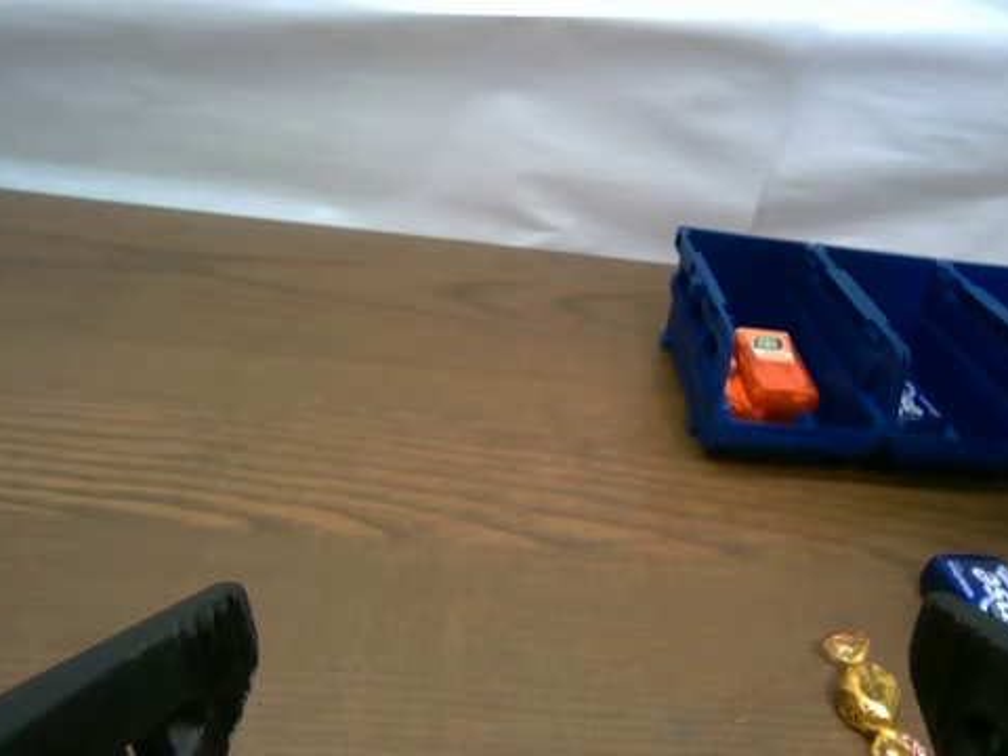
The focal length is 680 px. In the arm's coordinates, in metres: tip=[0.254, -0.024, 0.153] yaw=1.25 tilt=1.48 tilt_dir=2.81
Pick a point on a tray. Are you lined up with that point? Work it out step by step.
Tray: at (1004, 437)
Where the gripper would land if it went straight down: below the image
Gap right in the image ~ 0.279 m
Gap up in the image ~ 0.279 m
Image right, in the arm's axes = (cos(yaw), sin(yaw)) = (cos(1.25), sin(1.25)) = (0.315, 0.949)
Image up, in the arm's axes = (-sin(yaw), cos(yaw)) = (-0.949, 0.315)
Move = gap right * image right + gap up * image up = 0.279 * (0.315, 0.949) + 0.279 * (-0.949, 0.315) = (-0.177, 0.353) m
New position = tip + move = (0.254, -0.024) + (-0.177, 0.353) = (0.077, 0.329) m
Length of the move = sqrt((-0.177)**2 + 0.353**2) = 0.395 m
Lined up (within 0.02 m)? 0.395 >= 0.02, so no
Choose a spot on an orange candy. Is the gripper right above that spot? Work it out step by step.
Orange candy: at (771, 374)
Where the gripper would land if it went straight down: below the image
Gap right in the image ~ 0.132 m
Gap up in the image ~ 0.295 m
Image right, in the arm's axes = (cos(yaw), sin(yaw)) = (cos(1.25), sin(1.25)) = (0.315, 0.949)
Image up, in the arm's axes = (-sin(yaw), cos(yaw)) = (-0.949, 0.315)
Move = gap right * image right + gap up * image up = 0.132 * (0.315, 0.949) + 0.295 * (-0.949, 0.315) = (-0.238, 0.218) m
New position = tip + move = (0.254, -0.024) + (-0.238, 0.218) = (0.016, 0.194) m
Length of the move = sqrt((-0.238)**2 + 0.218**2) = 0.323 m
Lined up (within 0.02 m)? 0.323 >= 0.02, so no
